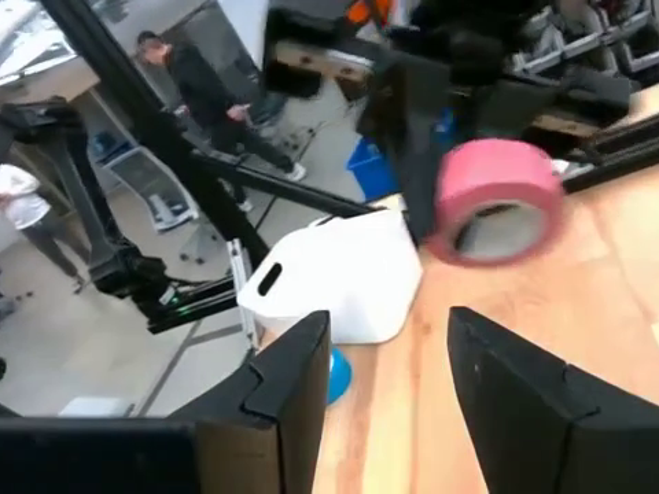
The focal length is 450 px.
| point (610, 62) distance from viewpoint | 178 cm |
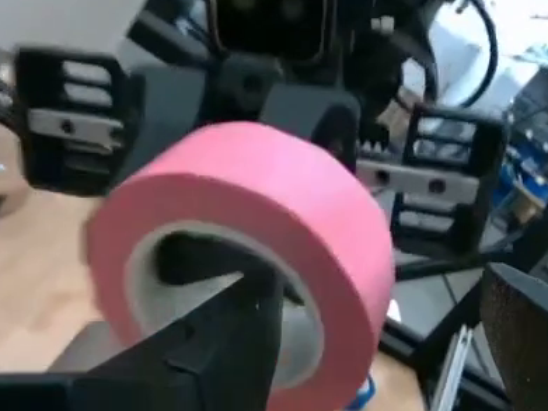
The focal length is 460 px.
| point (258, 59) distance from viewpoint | 17 cm |
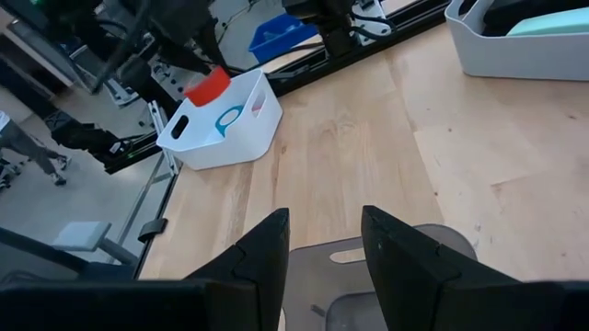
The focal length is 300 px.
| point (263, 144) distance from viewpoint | 47 cm |
